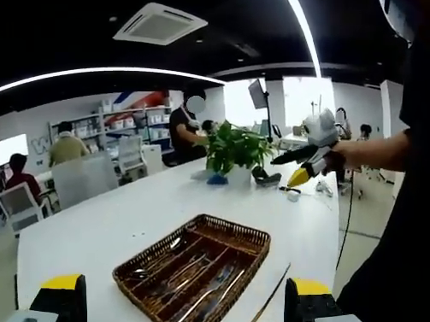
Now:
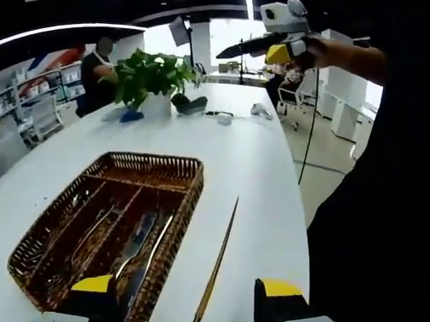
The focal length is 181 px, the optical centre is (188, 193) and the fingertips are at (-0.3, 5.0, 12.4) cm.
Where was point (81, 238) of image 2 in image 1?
[177, 271]
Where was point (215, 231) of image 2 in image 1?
[268, 283]
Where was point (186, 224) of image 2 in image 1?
[253, 275]
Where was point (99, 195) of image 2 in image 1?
[196, 245]
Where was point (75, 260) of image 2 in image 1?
[171, 284]
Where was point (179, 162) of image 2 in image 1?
[255, 233]
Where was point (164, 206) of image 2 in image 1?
[240, 262]
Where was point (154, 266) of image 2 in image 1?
[227, 297]
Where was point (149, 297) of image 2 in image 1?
[222, 312]
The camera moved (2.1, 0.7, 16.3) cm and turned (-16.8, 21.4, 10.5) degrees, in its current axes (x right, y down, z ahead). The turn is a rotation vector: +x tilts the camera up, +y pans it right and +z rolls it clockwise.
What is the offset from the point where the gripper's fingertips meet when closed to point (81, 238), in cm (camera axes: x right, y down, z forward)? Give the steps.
In image 1: (177, 271)
Lens distortion: too large to triangulate
Estimated depth ≈ 27.1 cm
Right of the camera ≈ -18.8 cm
Down from the camera ≈ 8.0 cm
Offset = (right, down, depth) − fingertips = (-18.8, 8.0, 27.1) − (-0.3, 5.0, 12.4) = (-18.5, 3.0, 14.7) cm
Would the fingertips close on that exact spot? no
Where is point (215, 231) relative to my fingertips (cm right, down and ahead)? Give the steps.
In image 1: (268, 283)
Lens distortion: too large to triangulate
Estimated depth ≈ 28.2 cm
Right of the camera ≈ 4.2 cm
Down from the camera ≈ 6.2 cm
Offset = (right, down, depth) − fingertips = (4.2, 6.2, 28.2) − (-0.3, 5.0, 12.4) = (4.5, 1.2, 15.8) cm
Would the fingertips close on that exact spot? no
